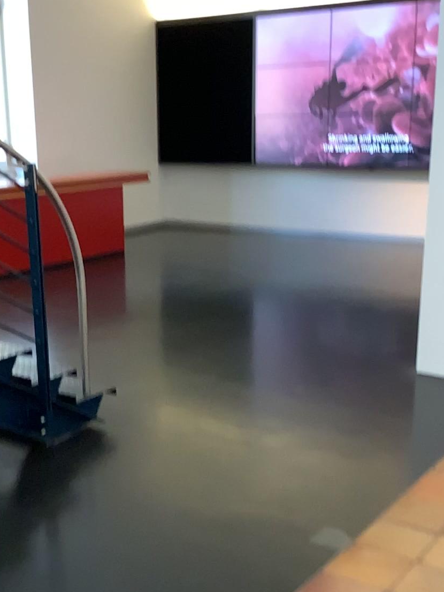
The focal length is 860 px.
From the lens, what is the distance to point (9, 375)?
383cm

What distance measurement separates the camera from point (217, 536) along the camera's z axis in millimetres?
3187

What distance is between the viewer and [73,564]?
296 centimetres

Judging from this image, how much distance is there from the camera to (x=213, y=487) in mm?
3611

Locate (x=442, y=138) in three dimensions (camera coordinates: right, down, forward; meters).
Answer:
(1.23, -0.87, 4.89)

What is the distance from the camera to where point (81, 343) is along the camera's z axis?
428cm

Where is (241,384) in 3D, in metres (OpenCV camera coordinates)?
(0.11, 0.51, 4.93)

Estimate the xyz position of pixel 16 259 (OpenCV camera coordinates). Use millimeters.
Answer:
(-875, -156, 3627)

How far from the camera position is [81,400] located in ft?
13.5

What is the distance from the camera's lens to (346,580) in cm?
290

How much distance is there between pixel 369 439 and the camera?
4200 millimetres

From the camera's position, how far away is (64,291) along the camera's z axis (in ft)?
13.6
